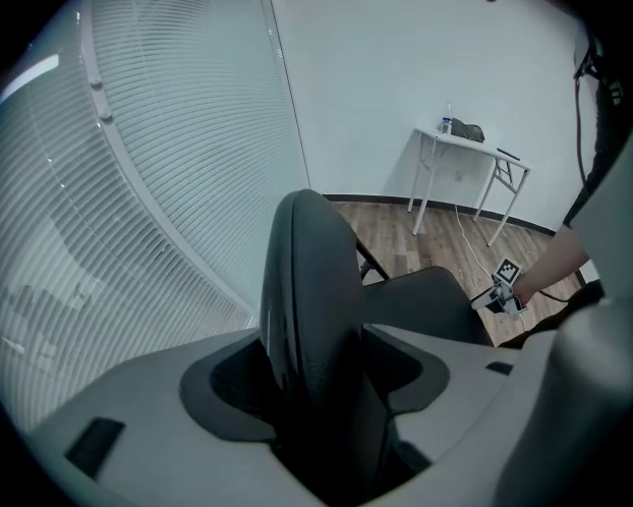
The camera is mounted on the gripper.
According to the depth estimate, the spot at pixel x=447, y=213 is one hundred twenty-eight centimetres from the camera.
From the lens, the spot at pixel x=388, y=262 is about one hundred three centimetres away.
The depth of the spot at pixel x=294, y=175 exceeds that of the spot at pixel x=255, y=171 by thirty-seven centimetres.
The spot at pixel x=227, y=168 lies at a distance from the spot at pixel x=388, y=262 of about one hundred nine centimetres.
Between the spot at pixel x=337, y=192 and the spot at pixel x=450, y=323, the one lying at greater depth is the spot at pixel x=337, y=192.
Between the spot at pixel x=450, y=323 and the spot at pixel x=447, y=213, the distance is one hundred forty-eight centimetres.
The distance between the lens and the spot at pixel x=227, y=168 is fifty-five centimetres.
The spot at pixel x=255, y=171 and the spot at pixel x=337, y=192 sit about one hundred seven centimetres from each other.
